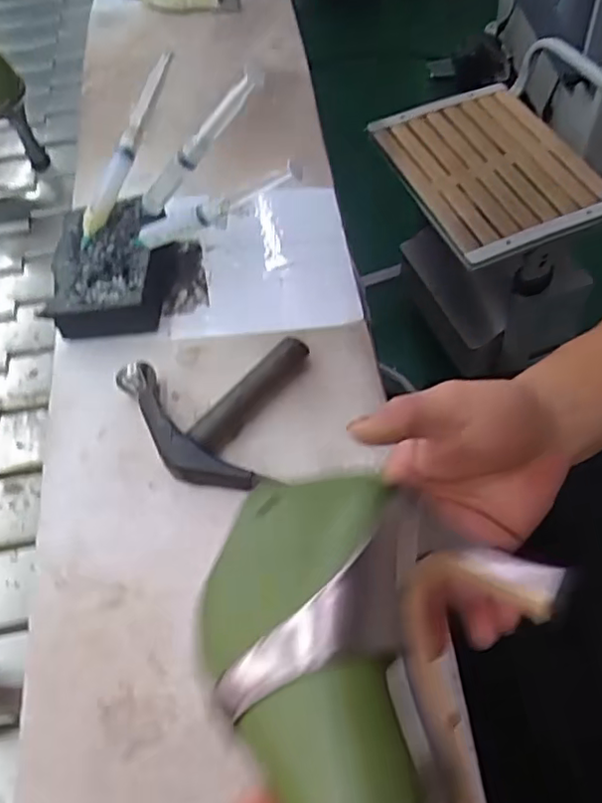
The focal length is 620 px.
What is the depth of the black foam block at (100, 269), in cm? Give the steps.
Endpoints: (118, 201), (118, 336)
Physical size ≈ 11.3 cm
Apparent size = 336 − 201 = 135 px
Distance = focal length × physical size / apparent size = 620 × 11.3 / 135 = 51.9 cm
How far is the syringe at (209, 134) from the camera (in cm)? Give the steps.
Endpoints: (255, 70), (143, 214)
Physical size ≈ 13.7 cm
Apparent size = √((255 − 143)² + (214 − 70)²) = 182 px
Distance = focal length × physical size / apparent size = 620 × 13.7 / 182 = 46.7 cm
